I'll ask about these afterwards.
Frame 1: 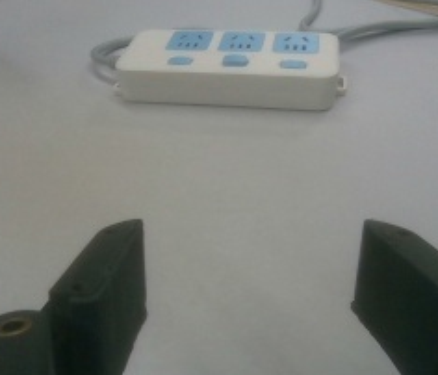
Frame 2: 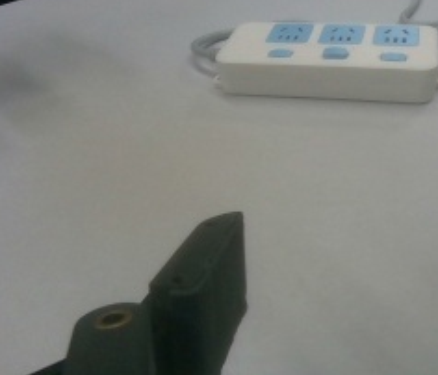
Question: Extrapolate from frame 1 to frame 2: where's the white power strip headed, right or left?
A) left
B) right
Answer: B

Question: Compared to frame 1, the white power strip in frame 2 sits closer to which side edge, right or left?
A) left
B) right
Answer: B

